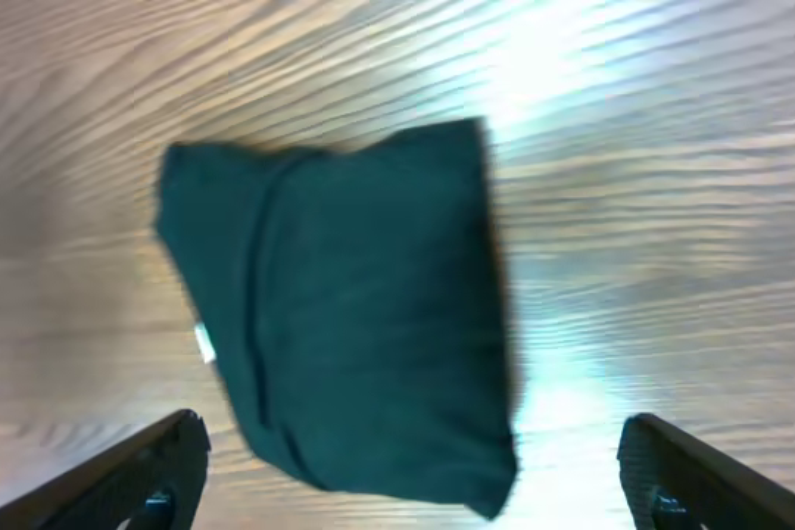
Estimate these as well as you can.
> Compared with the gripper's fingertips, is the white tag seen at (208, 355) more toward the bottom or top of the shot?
top
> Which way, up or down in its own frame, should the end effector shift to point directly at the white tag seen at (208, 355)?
down
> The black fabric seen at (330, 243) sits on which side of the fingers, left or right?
left
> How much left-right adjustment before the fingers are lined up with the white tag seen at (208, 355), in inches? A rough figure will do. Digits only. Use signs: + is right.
-6
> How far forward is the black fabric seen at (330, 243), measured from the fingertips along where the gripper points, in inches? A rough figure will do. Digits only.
7
